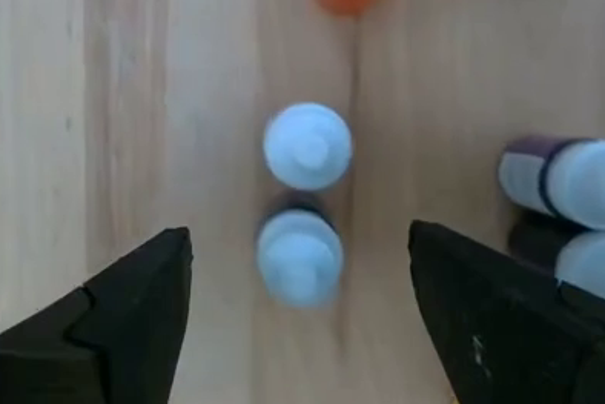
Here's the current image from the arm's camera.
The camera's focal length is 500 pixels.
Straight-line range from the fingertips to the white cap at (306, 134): 1 inch.
